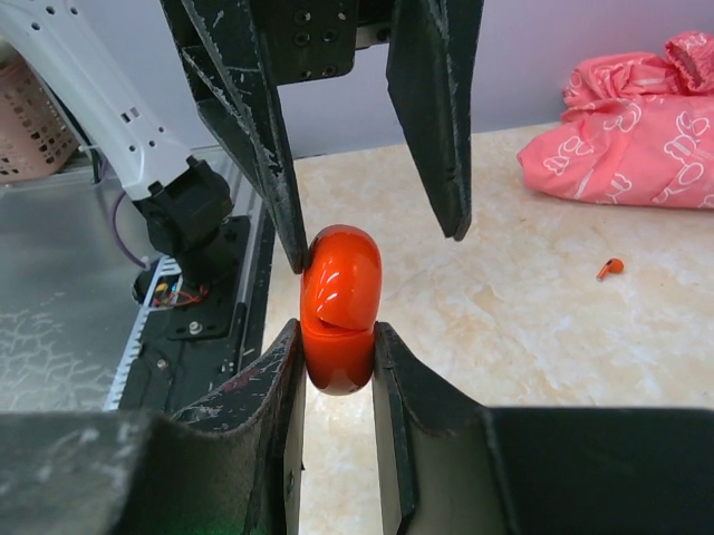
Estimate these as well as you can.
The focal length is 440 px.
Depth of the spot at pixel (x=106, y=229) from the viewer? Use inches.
25.2
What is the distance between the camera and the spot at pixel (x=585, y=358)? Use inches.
15.9
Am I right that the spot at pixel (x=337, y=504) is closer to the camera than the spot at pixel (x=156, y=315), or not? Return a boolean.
true
